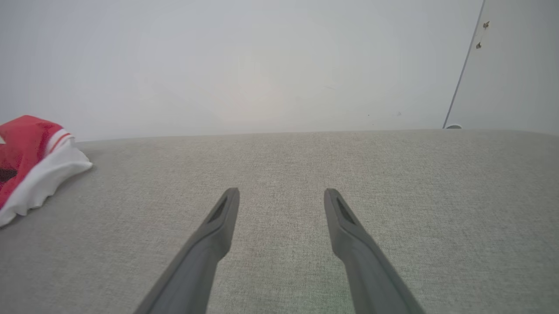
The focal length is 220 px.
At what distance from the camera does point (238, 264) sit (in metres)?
0.163

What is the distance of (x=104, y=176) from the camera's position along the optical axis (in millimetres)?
293

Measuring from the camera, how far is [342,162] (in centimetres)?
25.5

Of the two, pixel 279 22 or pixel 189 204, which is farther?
pixel 279 22

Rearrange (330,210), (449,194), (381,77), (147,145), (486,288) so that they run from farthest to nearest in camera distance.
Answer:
(381,77), (147,145), (449,194), (486,288), (330,210)

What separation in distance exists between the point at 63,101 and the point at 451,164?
33.70 inches

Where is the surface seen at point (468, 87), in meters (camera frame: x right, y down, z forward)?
(0.408, -0.149, 0.451)

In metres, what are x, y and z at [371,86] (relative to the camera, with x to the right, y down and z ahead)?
(0.192, -0.146, 0.446)

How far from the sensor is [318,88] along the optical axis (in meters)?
0.461

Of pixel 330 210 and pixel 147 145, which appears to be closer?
pixel 330 210

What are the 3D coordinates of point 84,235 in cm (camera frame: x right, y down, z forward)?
(-19.0, 7.7, 20.5)

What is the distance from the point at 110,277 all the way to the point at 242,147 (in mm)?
202

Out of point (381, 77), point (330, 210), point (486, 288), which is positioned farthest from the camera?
point (381, 77)

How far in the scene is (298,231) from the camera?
0.181 meters

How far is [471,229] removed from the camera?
0.164 metres

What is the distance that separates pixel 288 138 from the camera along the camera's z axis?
32.7 cm

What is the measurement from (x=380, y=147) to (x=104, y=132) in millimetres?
705

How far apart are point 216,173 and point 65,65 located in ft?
1.854

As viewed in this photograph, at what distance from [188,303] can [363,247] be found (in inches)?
2.25

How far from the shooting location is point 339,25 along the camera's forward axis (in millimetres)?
392

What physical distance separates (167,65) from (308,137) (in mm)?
369

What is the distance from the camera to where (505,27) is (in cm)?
38.3
